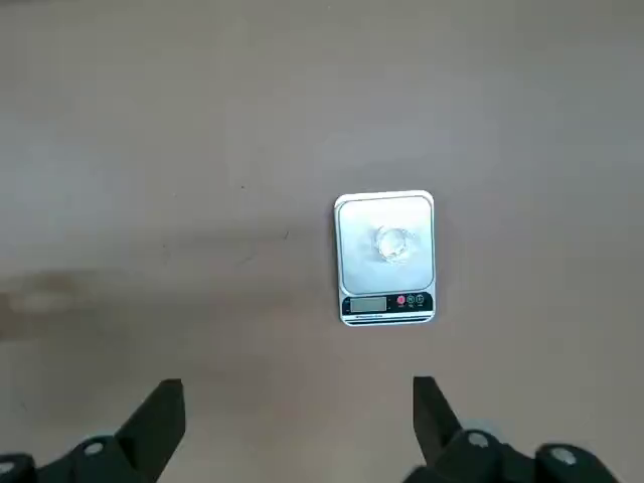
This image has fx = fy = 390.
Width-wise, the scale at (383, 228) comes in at 5.5 in.
